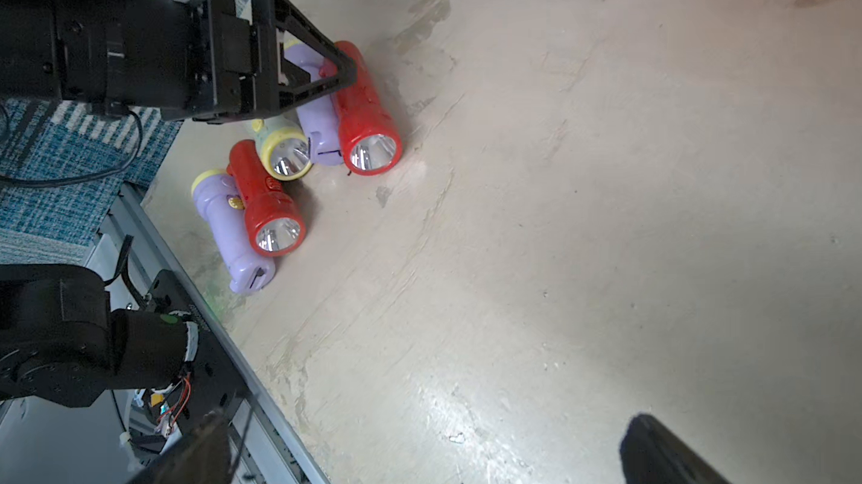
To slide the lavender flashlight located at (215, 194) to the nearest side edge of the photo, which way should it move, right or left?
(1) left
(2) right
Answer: (1) left
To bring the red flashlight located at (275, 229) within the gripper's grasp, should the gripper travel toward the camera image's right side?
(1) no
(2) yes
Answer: (1) no
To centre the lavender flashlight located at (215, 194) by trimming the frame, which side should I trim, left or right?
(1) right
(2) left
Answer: (1) right
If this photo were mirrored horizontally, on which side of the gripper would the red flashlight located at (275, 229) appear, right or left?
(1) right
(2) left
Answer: (1) right
